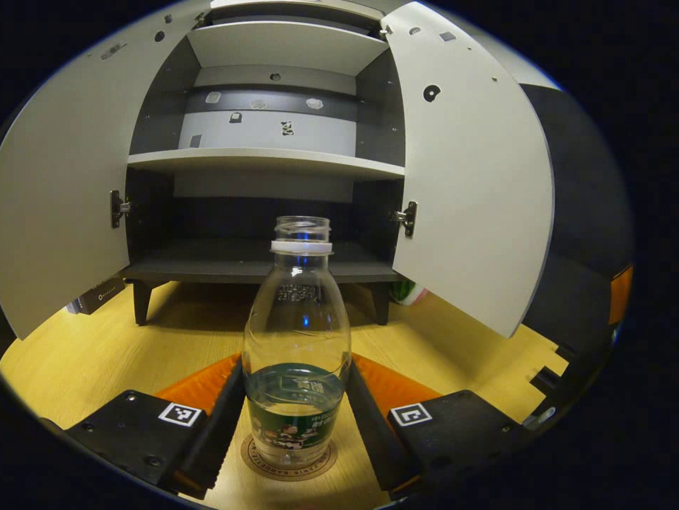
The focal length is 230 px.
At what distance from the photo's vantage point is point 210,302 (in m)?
0.402

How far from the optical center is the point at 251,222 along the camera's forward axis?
516 mm

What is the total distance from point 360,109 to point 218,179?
1.487 feet

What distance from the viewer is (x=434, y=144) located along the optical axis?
0.278 meters

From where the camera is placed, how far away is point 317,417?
9.2 cm

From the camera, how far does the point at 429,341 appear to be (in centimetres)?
38.7

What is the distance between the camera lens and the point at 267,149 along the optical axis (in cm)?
26.9

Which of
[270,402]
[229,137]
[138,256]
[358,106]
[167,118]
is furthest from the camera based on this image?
[358,106]

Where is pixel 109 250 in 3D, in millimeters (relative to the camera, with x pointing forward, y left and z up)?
(182, 298, 9)

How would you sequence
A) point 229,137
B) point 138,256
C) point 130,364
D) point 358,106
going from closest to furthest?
point 130,364
point 138,256
point 229,137
point 358,106

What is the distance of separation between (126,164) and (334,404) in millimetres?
397

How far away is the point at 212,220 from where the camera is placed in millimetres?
480

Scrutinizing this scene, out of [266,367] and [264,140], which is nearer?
[266,367]

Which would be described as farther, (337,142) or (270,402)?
(337,142)

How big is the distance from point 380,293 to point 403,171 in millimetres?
252

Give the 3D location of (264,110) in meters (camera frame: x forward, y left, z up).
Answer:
(0.464, 0.175, 0.444)

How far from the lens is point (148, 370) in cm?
18.8

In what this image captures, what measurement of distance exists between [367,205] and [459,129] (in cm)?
30.2

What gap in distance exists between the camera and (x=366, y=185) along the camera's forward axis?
20.00 inches

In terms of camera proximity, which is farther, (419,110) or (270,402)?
(419,110)

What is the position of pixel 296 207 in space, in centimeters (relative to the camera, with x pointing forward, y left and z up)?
(54.5, 10.6, 13.6)

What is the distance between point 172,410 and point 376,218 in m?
0.463

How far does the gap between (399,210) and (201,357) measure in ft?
1.379
